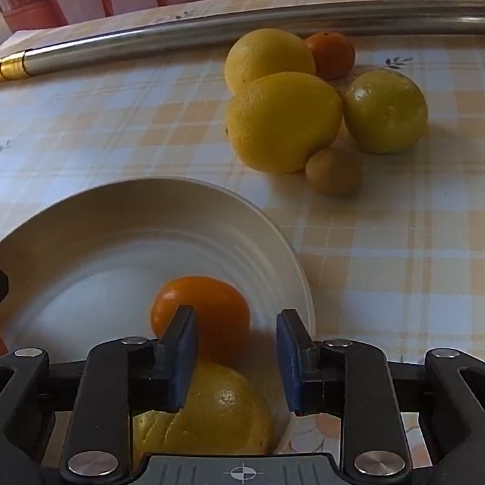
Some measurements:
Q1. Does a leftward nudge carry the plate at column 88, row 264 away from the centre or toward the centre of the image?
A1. Away from the centre.

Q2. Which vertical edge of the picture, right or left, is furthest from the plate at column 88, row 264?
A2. Right.

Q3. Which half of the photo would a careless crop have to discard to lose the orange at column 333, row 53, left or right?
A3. Right.

